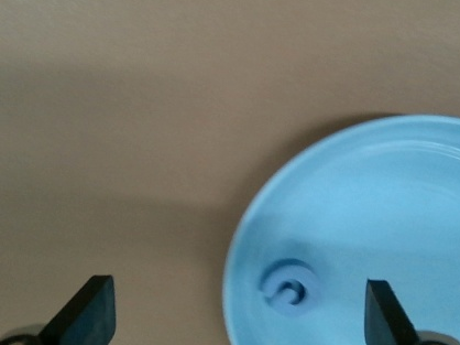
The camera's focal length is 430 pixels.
the blue plate at (444, 207) alignment move from the gripper axis: 108 millimetres right / 17 millimetres up.
the blue plate at (444, 207) approach-axis distance ahead of gripper: 74 millimetres.
